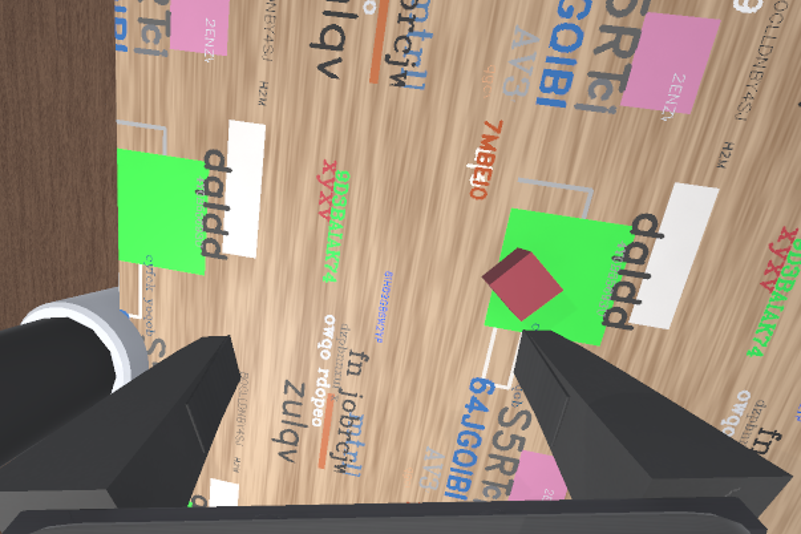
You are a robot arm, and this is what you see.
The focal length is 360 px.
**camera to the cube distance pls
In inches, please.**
7.7

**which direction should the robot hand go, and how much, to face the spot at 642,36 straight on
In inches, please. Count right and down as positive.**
5.6, -3.8

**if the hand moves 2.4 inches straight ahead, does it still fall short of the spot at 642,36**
yes

